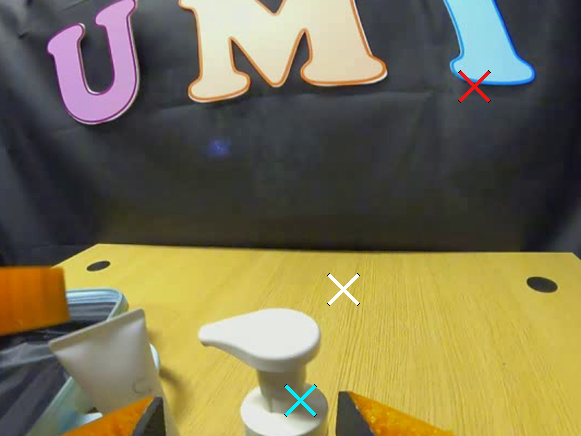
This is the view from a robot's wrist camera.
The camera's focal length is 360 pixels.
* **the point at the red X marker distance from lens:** 0.534 meters
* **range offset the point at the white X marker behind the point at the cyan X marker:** 0.371 meters
